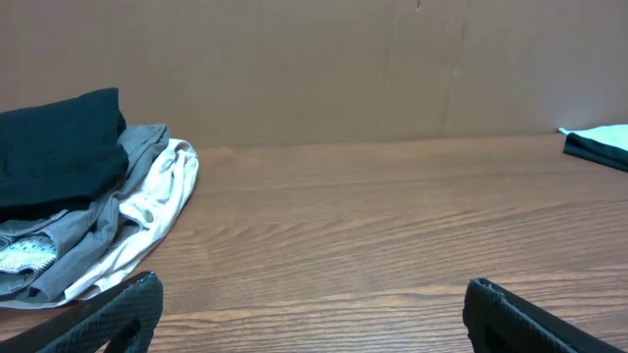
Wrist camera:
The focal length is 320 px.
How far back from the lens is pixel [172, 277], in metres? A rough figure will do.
0.33 metres

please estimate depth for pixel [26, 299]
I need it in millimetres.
270 millimetres

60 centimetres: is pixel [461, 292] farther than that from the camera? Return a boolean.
false

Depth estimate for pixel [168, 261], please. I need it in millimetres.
343 millimetres

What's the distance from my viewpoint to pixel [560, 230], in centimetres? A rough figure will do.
40 centimetres

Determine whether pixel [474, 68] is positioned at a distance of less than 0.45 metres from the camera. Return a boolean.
false

